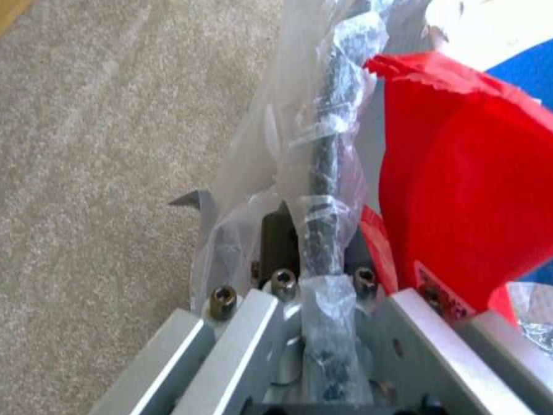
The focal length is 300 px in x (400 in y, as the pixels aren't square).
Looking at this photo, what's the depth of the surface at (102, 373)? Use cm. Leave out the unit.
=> 27.0
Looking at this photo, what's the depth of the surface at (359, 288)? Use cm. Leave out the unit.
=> 10.2
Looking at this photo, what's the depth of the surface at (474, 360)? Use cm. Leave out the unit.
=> 6.8
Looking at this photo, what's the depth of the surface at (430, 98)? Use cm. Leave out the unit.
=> 9.0
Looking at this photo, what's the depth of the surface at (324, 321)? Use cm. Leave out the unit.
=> 9.4
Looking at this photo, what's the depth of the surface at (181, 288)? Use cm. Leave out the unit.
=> 31.4
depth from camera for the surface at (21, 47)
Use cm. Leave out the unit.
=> 34.4
